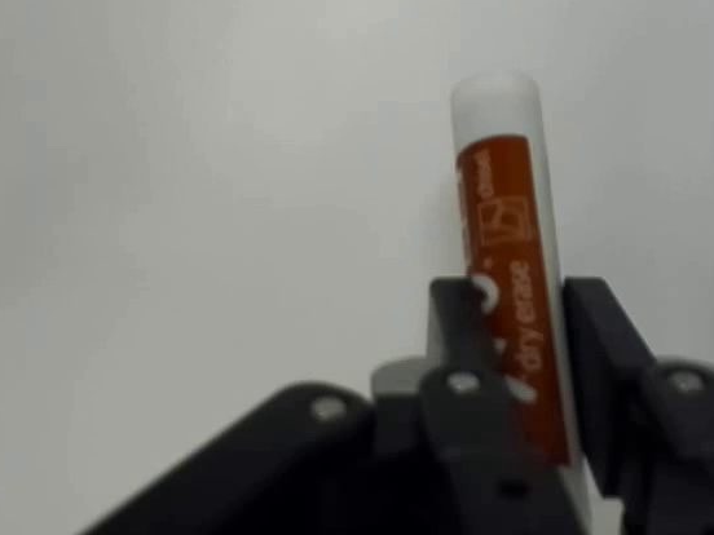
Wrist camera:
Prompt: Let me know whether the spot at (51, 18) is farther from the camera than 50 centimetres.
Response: no

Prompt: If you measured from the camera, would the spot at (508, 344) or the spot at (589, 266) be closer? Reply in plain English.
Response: The spot at (508, 344), by the look of it.

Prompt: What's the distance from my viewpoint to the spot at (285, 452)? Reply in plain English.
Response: Around 11.1 centimetres.

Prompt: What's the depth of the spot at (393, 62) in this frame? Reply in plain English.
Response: Its depth is about 23.5 centimetres.

